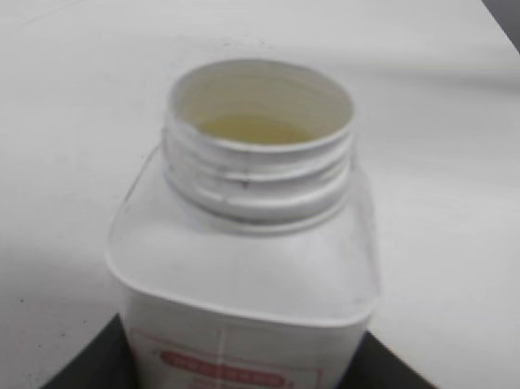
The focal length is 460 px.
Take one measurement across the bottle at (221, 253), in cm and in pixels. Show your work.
True span ≈ 12.1 cm
Edge pixels: (107, 253), (375, 253)
Span in the image = 375 - 107 = 268 px
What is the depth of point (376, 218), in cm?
23.3
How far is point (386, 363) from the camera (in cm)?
8.9
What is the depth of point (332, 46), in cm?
39.0
